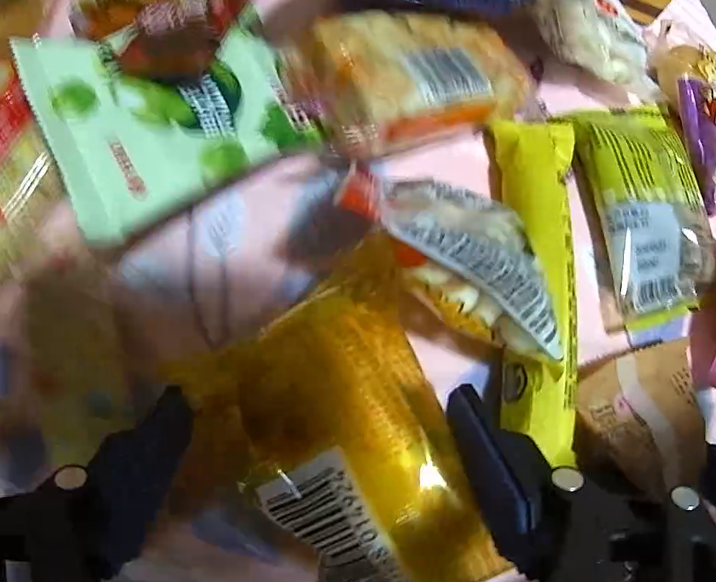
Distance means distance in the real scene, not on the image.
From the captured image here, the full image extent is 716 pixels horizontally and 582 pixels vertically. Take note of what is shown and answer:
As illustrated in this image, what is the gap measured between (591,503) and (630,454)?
0.06m

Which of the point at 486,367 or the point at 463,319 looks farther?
the point at 486,367

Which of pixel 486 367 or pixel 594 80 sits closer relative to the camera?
pixel 486 367

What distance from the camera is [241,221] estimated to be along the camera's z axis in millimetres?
142

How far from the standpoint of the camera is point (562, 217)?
0.14 meters

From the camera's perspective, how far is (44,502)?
0.06m

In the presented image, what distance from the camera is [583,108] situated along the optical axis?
176 mm

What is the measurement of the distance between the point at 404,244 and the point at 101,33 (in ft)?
0.49

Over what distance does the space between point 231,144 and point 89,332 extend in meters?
0.07

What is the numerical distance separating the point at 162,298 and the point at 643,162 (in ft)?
0.63

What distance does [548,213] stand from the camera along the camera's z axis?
136mm

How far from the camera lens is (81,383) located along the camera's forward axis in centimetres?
10.3

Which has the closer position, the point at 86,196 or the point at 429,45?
the point at 86,196

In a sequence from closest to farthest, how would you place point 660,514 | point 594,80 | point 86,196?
point 660,514 < point 86,196 < point 594,80

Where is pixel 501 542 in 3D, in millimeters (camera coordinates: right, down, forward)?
(30, 50, 75)

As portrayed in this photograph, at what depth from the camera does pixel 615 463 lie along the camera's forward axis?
0.12 m

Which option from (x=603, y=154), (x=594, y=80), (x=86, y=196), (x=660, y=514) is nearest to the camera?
(x=660, y=514)

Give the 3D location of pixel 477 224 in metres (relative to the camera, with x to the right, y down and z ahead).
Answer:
(0.032, -0.018, 0.115)

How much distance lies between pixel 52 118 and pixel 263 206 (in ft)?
0.25

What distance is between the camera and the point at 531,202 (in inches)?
5.39

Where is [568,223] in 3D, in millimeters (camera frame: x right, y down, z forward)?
(73, -22, 139)

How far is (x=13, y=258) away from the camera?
0.12m

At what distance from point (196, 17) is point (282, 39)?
0.200 ft
